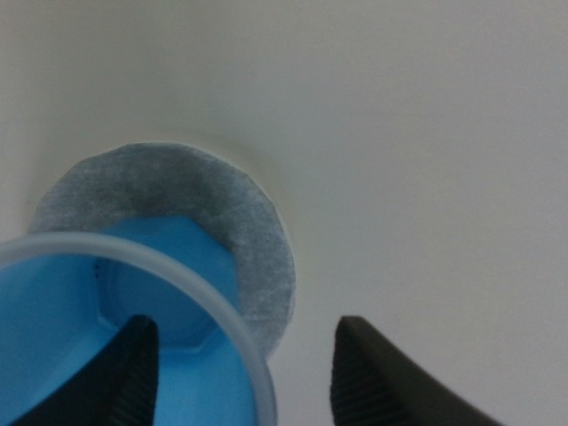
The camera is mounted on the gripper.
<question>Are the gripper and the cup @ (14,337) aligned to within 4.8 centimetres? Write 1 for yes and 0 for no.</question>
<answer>0</answer>
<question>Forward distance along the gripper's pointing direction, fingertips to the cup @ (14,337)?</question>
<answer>3.5 centimetres.</answer>
